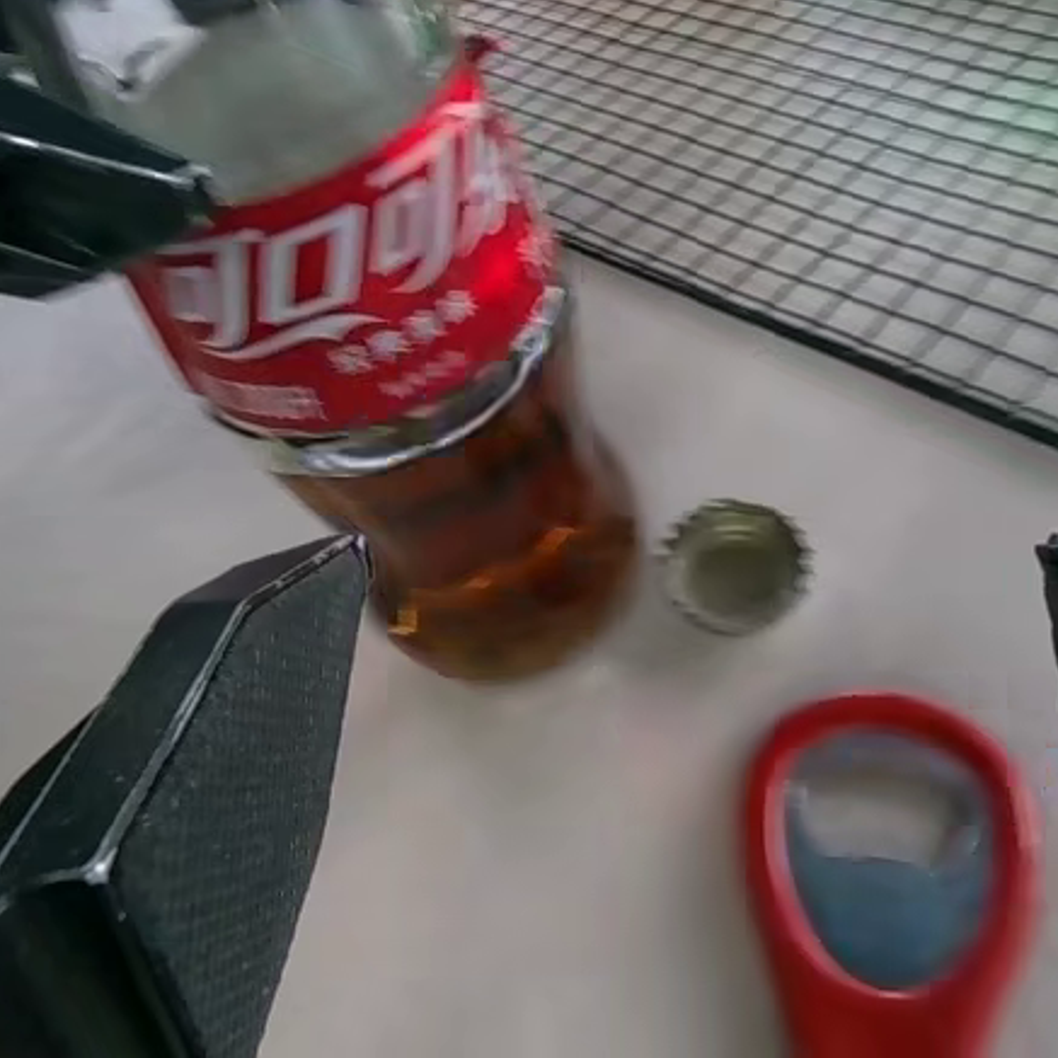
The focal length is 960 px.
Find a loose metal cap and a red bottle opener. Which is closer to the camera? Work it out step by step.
Loose metal cap: pixel (732, 562), depth ≈ 18.2 cm
Red bottle opener: pixel (889, 877), depth ≈ 14.4 cm
Compare the depths: 14.4 < 18.2
Closer: red bottle opener
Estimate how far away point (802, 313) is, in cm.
22.2
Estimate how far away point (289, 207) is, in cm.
10.3
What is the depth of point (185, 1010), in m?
0.060
